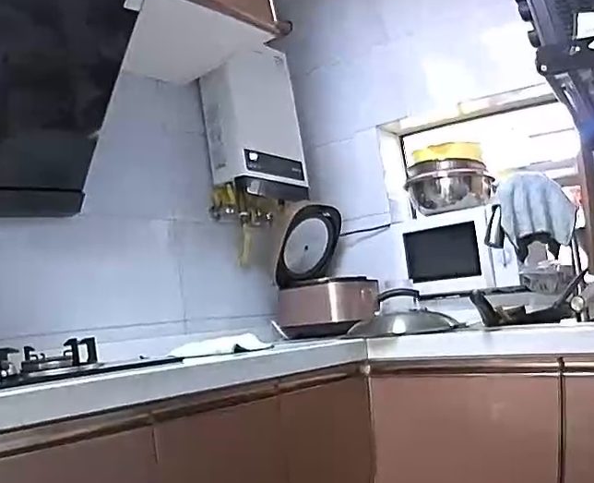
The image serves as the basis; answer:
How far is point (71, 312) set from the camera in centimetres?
130.5

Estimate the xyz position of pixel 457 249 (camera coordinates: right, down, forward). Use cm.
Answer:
(48.3, 0.5, 167.2)

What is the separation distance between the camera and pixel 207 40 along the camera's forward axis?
151.3 centimetres

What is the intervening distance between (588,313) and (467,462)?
1.744ft

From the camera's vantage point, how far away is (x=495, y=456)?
3.421 feet

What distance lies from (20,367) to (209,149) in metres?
0.989

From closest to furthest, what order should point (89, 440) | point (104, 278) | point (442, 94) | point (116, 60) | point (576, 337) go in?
point (89, 440) < point (576, 337) < point (116, 60) < point (104, 278) < point (442, 94)

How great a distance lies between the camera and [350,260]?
1.939m

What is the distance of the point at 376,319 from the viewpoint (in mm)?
1328

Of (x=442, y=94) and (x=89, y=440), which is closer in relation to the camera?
(x=89, y=440)

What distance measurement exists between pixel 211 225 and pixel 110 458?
43.10 inches

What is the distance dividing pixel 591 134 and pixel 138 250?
1265mm

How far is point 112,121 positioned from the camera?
60.64 inches

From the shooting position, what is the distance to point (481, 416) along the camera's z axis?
3.521ft

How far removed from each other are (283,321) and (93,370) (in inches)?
36.70

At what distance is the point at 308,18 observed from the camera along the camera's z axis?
210.7 cm

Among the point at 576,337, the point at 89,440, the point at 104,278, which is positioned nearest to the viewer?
the point at 89,440

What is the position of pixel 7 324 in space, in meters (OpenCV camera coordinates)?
(-0.653, 0.168, 1.166)

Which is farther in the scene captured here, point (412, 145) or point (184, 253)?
point (412, 145)

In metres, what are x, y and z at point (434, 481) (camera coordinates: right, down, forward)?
(0.312, 0.487, 1.117)

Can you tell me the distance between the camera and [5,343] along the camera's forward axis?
1.151 m

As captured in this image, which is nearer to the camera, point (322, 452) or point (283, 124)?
point (322, 452)

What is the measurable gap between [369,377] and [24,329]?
0.799 metres
